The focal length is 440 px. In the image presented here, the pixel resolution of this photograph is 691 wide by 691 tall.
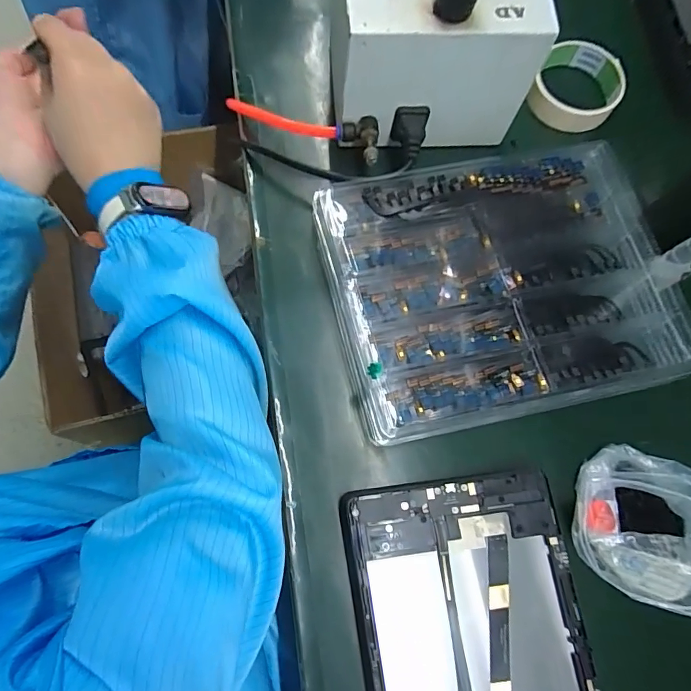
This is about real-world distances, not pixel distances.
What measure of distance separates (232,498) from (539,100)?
47.4cm

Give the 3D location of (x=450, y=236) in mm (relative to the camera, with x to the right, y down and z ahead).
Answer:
(87, -87, 396)

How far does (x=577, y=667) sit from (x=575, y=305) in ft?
0.89

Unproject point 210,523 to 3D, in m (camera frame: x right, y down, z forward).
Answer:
(-0.072, 0.095, 0.214)

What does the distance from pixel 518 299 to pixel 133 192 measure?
0.976 ft

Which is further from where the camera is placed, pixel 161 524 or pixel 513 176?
pixel 513 176

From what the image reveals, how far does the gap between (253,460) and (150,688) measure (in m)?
0.12

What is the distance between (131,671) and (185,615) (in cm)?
3.0

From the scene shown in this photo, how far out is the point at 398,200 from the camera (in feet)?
1.30

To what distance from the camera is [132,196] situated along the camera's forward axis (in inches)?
11.69

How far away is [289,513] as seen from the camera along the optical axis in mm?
322

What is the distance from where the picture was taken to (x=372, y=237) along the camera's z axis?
387 millimetres

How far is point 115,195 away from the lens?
299 mm

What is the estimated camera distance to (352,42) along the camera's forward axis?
1.187 feet

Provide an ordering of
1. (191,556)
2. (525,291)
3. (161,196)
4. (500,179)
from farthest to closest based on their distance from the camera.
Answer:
(500,179)
(525,291)
(161,196)
(191,556)

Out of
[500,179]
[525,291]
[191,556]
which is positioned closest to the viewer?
[191,556]

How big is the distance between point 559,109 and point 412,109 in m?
0.16

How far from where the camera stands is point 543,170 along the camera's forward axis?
0.43 meters

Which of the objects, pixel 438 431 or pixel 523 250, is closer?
pixel 438 431

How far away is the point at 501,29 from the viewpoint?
0.37 m

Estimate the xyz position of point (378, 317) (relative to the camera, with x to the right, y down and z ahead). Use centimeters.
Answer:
(2.5, -1.8, 36.1)

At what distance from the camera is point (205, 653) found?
168 mm
